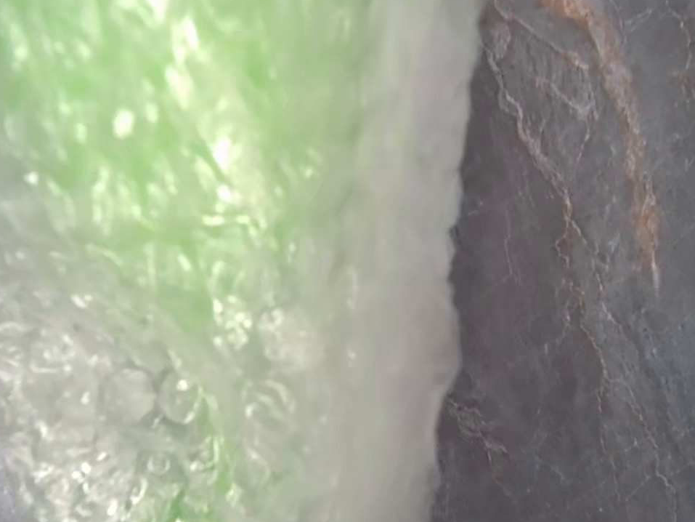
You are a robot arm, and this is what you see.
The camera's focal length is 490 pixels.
1. How far off is pixel [645, 217] from whoever took this picture, in mm?
192 millimeters.
2. please estimate depth for pixel [681, 167]
In mm, please.
195 millimeters.
3. Work out how far pixel [614, 272] is from the camera's viewpoint. In mm, please.
190 millimeters.
4. What's the z-distance of pixel [587, 138] from the camera, in mm?
184 millimeters.
5. How far into the scene is pixel [580, 475], counting from the camera, in mm?
191 millimeters.
6. distance camera pixel [558, 142]
In mm, please.
181 millimeters.
7. Estimate, in the real 3D scene, the distance from pixel [580, 475] to pixel [558, 142]. In mm, please.
117 millimeters.
